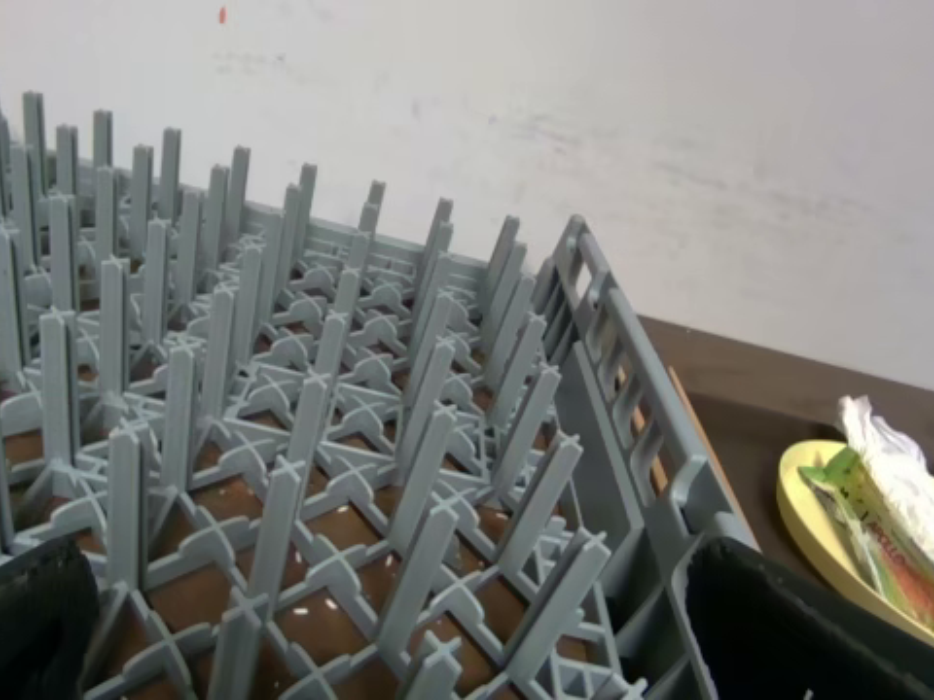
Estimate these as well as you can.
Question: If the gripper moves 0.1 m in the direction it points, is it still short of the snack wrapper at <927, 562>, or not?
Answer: yes

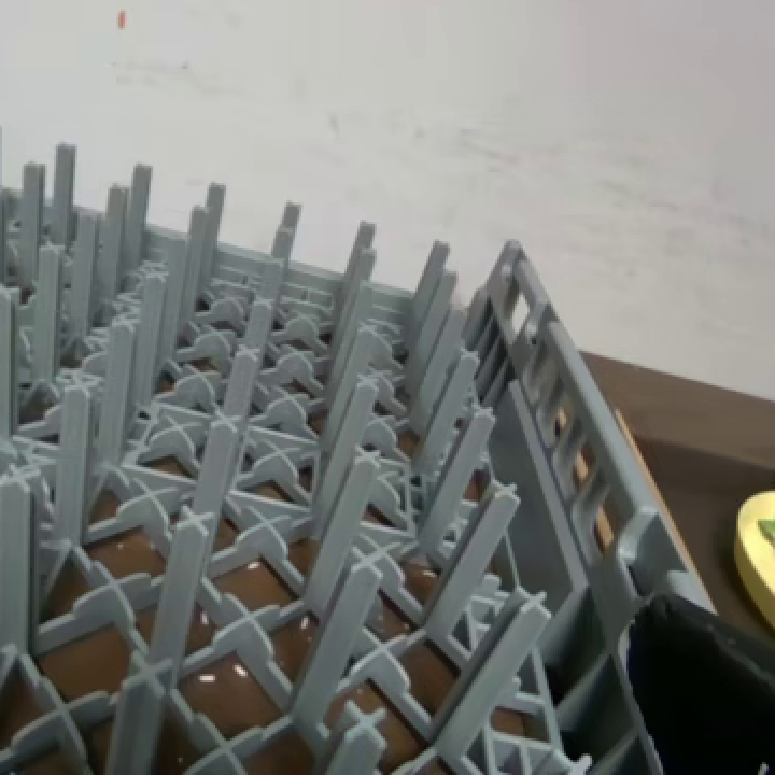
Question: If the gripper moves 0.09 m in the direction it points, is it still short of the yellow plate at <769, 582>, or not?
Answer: yes

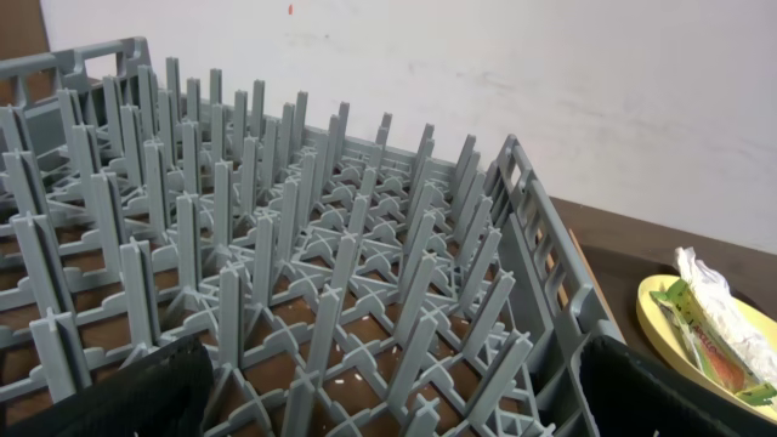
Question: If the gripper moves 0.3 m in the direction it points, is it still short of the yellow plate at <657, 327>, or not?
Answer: no

